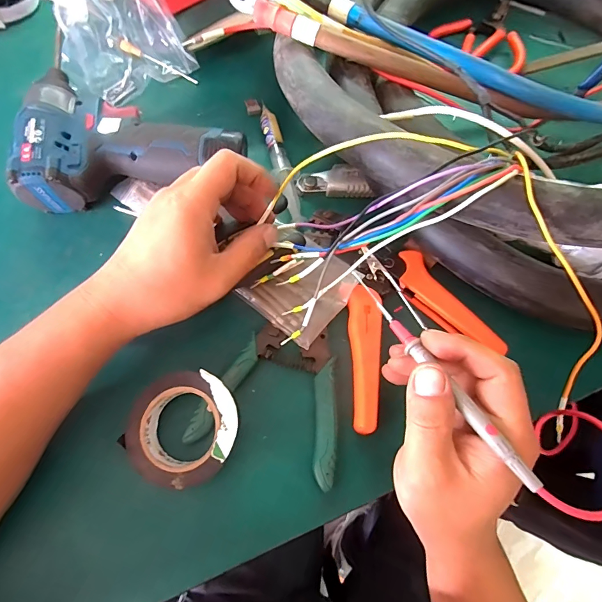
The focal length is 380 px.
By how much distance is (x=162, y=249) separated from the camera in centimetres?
22.0

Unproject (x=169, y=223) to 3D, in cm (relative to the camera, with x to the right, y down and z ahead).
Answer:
(-7.7, -4.5, 22.2)

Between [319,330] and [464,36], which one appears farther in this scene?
[464,36]

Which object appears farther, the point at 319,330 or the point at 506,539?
the point at 506,539

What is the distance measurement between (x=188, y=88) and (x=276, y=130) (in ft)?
0.412

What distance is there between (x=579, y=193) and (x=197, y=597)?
50.1 centimetres

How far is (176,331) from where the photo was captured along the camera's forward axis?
0.289 metres

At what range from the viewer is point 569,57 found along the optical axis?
16.85 inches

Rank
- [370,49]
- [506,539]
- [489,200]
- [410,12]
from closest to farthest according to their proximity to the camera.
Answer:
[489,200] < [370,49] < [410,12] < [506,539]

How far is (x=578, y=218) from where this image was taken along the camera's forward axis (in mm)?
243

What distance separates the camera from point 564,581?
0.962 meters

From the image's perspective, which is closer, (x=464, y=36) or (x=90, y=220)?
(x=90, y=220)

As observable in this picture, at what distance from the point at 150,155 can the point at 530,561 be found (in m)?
1.262

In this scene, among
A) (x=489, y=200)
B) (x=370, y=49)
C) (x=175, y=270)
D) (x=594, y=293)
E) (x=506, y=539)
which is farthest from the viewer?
(x=506, y=539)

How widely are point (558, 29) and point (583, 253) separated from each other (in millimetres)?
400

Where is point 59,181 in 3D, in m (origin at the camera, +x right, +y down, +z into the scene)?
(-0.187, -0.092, 0.293)

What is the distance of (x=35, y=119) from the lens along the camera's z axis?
0.299 m

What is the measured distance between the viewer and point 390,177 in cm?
27.6

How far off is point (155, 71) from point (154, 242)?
29.9 cm

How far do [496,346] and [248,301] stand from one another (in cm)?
19.0

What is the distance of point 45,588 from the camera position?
22.6cm

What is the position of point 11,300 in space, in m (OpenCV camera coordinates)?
(-0.232, -0.001, 0.303)

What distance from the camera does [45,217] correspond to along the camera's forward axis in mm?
330
